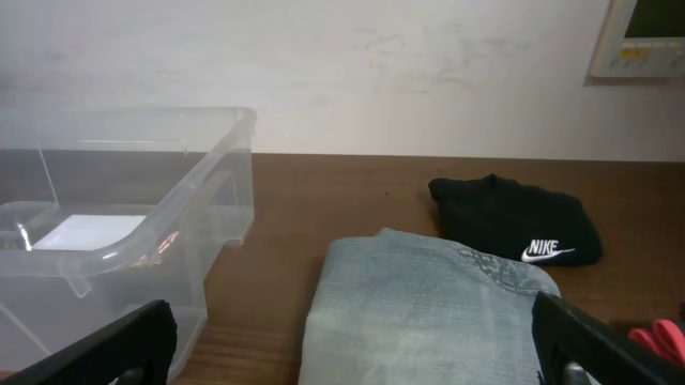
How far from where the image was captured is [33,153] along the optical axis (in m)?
0.444

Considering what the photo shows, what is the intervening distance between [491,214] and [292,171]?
0.310m

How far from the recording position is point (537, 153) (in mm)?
600

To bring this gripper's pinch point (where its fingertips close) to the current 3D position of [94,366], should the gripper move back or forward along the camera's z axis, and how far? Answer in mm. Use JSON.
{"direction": "back", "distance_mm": 30}

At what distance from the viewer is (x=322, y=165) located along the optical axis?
59.0 cm

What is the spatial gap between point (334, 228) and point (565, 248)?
0.823 feet

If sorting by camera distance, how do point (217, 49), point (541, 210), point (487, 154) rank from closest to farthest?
point (541, 210)
point (217, 49)
point (487, 154)

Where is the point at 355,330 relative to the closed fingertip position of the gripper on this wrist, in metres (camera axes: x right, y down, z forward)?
(0.012, 0.067, 0.157)

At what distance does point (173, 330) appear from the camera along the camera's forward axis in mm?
90

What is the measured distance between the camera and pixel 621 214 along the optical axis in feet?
1.475

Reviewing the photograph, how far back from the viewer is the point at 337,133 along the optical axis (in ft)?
2.006

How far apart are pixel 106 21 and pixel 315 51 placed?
0.339m

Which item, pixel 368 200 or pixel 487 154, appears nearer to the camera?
pixel 368 200

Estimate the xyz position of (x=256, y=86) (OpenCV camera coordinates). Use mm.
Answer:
(-139, -177, 582)

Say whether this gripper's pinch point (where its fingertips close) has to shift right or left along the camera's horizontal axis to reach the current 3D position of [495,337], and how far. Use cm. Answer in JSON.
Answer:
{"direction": "right", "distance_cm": 10.9}

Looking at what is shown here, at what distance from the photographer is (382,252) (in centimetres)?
29.0

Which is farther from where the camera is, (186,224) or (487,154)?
(487,154)

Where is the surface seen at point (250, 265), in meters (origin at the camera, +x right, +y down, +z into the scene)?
(-0.095, 0.080, 0.372)

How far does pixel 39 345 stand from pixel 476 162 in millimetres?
591

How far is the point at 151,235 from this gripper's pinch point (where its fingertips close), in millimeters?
163

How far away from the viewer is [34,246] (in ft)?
1.285

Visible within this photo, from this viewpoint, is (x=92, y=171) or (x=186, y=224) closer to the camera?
(x=186, y=224)

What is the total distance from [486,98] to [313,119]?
0.947 ft

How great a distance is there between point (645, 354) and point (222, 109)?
407 millimetres

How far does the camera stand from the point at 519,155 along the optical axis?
0.604 metres

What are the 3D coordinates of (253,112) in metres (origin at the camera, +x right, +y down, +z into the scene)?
(-0.099, -0.090, 0.398)

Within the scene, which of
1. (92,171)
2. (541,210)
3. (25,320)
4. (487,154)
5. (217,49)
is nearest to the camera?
(25,320)
